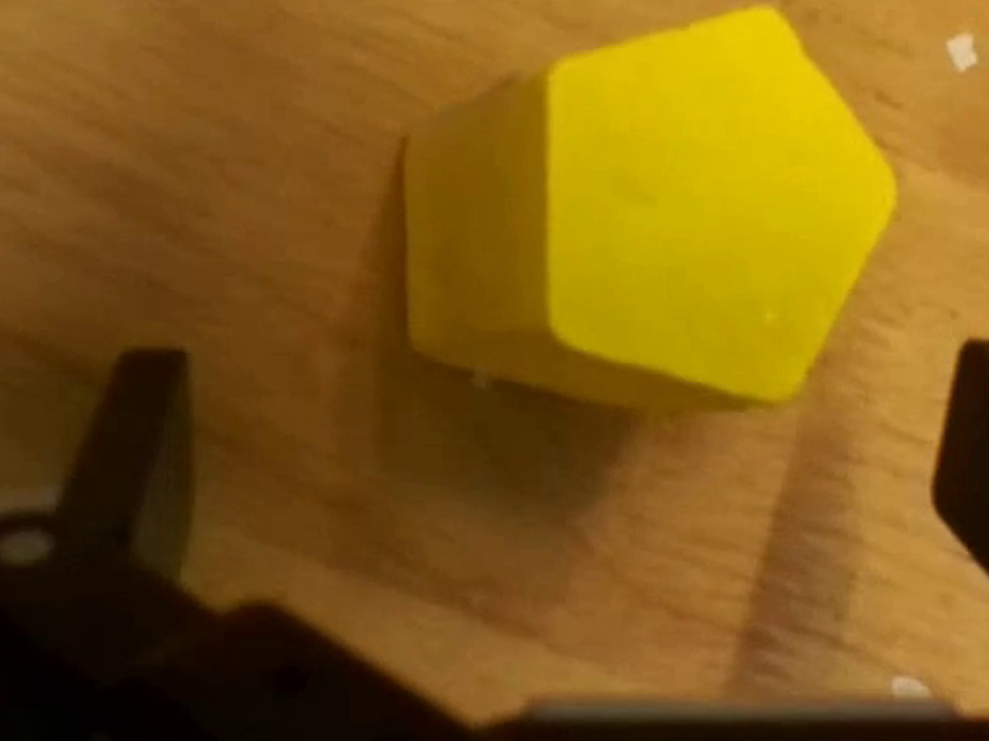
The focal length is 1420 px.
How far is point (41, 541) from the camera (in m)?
0.112
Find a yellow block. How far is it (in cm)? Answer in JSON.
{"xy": [707, 209], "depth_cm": 13.9}
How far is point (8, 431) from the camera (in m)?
0.164
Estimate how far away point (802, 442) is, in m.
0.189
